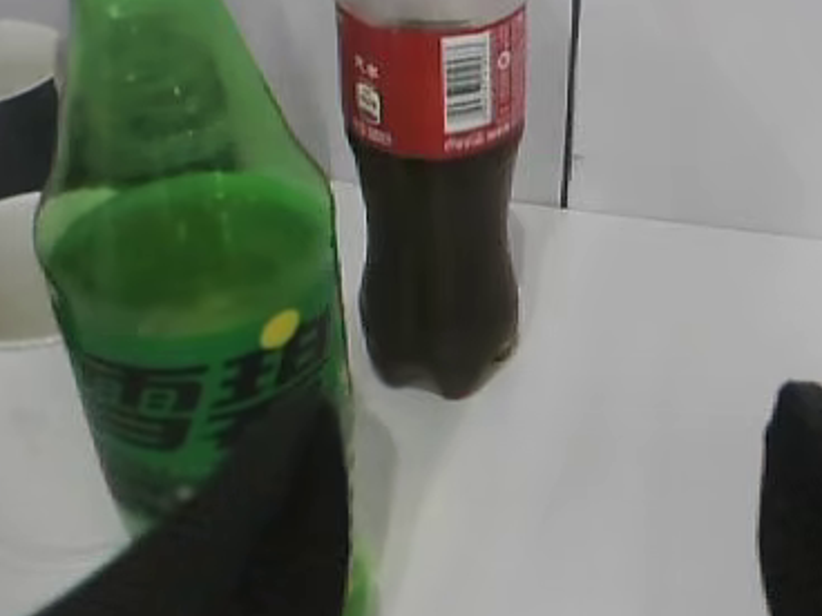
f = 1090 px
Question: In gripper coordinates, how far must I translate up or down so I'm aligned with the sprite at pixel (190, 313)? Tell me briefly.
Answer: Move the gripper 3.4 centimetres down.

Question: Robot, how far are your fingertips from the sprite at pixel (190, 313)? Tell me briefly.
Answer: About 13.4 centimetres straight-line.

